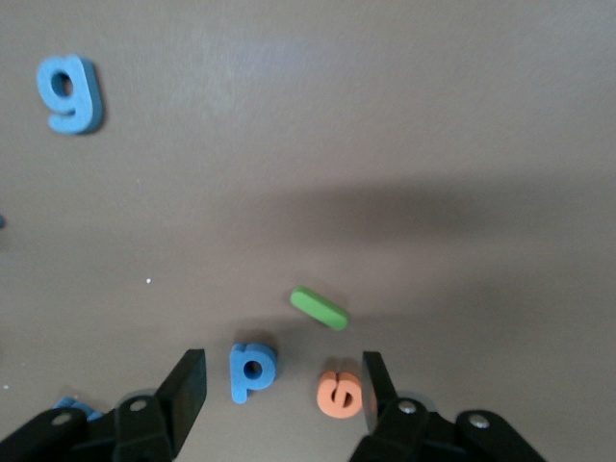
> Does pixel (528, 295) appear closer to the camera than pixel (402, 424) in this picture?
[a] No [b] Yes
a
> Not the pixel distance, the real one: how far is pixel (167, 216) from pixel (402, 424)?
[a] 4 inches [b] 6 inches
b
> How far is pixel (55, 144) from where the picture was taken?
[a] 7 inches [b] 20 inches [c] 4 inches [d] 12 inches
a
> Please report the distance between the lens and pixel (149, 89).
[a] 3 inches [b] 7 inches
b
> Find the real distance, not the image one, between pixel (149, 89) and pixel (55, 144). [inches] No need to be exact.
2 inches.
> Now determine: pixel (426, 425) or pixel (167, 216), which is farther from the camera?
[a] pixel (167, 216) [b] pixel (426, 425)
a
> How far does pixel (376, 50) lie from the point of view of this shot?
[a] 21 inches [b] 7 inches [c] 12 inches
b
